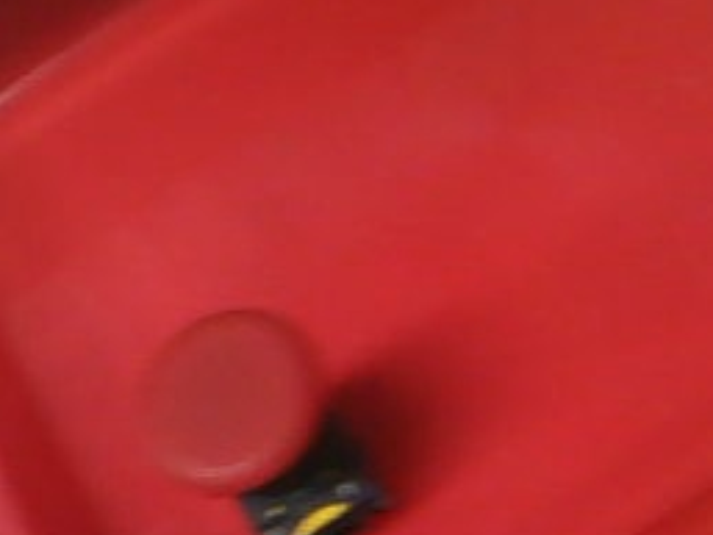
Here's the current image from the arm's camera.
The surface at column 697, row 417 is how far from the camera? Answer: About 32.6 centimetres.
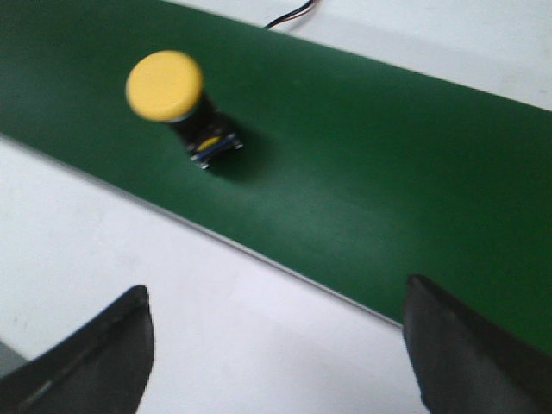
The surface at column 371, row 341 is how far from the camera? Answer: About 29.1 centimetres.
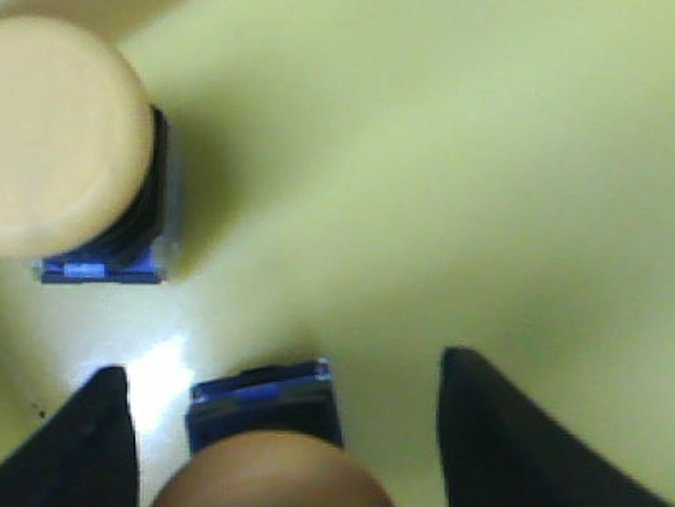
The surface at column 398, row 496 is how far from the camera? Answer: About 19.4 centimetres.
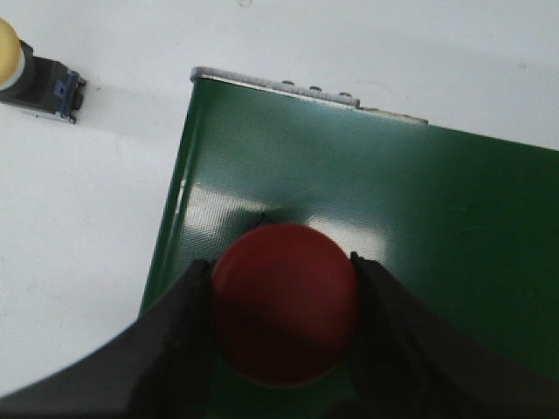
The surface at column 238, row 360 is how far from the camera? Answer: About 10.5 centimetres.
